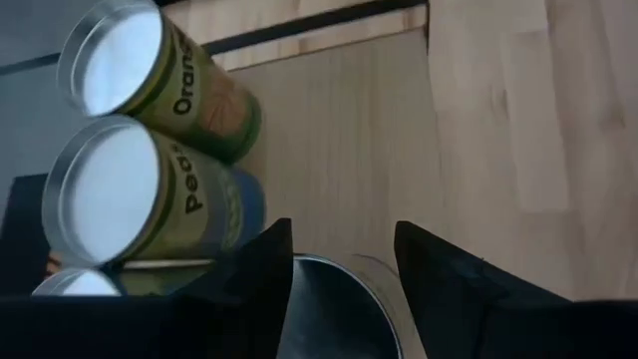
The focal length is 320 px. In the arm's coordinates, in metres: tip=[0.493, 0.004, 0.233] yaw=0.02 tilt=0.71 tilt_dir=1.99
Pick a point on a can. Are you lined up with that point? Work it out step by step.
Can: at (138, 73)
Where the gripper would land if lowered vertically: (386, 255)
Offset right in the image: about -0.094 m
Offset up in the image: about 0.076 m
Image right, in the arm's axes = (cos(yaw), sin(yaw)) = (cos(0.02), sin(0.02)) = (1.000, 0.020)
Image up, in the arm's axes = (-sin(yaw), cos(yaw)) = (-0.020, 1.000)
Move = offset right * image right + offset up * image up = -0.094 * (1.000, 0.020) + 0.076 * (-0.020, 1.000) = (-0.096, 0.074) m
New position = tip + move = (0.493, 0.004) + (-0.096, 0.074) = (0.397, 0.078) m
Distance to move = sqrt((-0.096)^2 + 0.074^2) = 0.121 m
Lined up (within 0.02 m)? 0.121 >= 0.02, so no
